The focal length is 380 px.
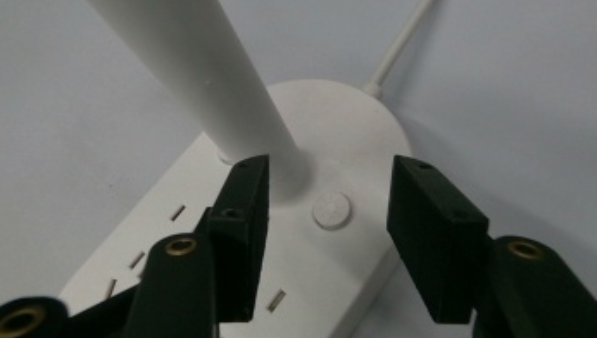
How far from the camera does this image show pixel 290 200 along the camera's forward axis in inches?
5.58

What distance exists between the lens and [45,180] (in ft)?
0.757

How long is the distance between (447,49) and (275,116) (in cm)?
13.0

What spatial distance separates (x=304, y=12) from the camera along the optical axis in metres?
0.232

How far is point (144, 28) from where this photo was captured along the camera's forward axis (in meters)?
0.071

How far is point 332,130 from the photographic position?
15.3 centimetres

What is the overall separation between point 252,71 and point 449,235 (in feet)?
0.199

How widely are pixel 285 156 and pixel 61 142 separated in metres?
0.198

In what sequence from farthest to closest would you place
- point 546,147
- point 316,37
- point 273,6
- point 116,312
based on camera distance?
point 273,6 > point 316,37 > point 546,147 > point 116,312

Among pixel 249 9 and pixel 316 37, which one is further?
pixel 249 9

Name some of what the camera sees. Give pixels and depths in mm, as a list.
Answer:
- white stem [178,45]: 76 mm
- round button [330,209]: 135 mm

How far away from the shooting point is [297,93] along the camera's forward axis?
16.6 cm

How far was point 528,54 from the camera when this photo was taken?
0.579 ft

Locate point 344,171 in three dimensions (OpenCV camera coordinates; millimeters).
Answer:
(17, 1, 142)

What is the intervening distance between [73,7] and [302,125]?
28.8 cm

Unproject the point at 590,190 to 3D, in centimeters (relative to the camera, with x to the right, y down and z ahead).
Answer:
(11.1, 0.8, 14.4)

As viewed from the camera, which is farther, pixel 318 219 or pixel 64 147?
pixel 64 147

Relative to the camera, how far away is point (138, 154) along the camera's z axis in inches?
8.56
